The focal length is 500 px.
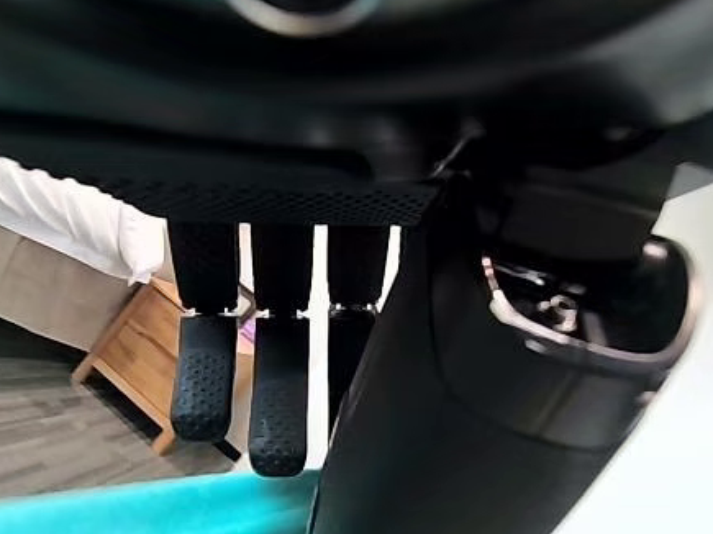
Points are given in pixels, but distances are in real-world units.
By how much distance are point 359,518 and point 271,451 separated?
56 millimetres

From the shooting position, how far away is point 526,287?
0.193ft

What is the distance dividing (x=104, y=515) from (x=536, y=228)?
0.11 m

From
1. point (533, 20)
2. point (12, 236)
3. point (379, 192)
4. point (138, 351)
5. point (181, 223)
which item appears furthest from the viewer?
point (138, 351)

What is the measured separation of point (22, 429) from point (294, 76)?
1232 millimetres

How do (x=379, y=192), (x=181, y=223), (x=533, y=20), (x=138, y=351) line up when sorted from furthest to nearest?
1. (x=138, y=351)
2. (x=181, y=223)
3. (x=379, y=192)
4. (x=533, y=20)

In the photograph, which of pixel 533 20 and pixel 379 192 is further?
pixel 379 192

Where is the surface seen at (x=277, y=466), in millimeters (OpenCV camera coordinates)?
(-20, 51, 120)

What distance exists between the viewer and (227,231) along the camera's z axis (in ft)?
0.39

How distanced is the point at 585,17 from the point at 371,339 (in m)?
0.04

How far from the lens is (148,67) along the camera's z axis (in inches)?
1.89

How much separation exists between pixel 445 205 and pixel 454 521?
4.2 cm

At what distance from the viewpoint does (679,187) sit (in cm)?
6.6

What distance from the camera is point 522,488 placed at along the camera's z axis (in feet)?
0.20

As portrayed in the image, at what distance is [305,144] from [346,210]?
0.93 inches

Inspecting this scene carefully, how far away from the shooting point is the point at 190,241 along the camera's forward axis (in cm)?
11.8

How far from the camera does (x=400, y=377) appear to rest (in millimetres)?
62

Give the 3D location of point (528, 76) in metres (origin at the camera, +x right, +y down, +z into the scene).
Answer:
(0.016, -0.018, 0.050)

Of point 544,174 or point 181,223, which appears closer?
point 544,174

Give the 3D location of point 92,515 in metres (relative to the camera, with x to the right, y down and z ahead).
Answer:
(-0.063, 0.059, 0.109)

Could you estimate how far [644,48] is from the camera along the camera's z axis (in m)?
0.05

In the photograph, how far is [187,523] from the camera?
113 mm

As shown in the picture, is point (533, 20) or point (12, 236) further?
point (12, 236)
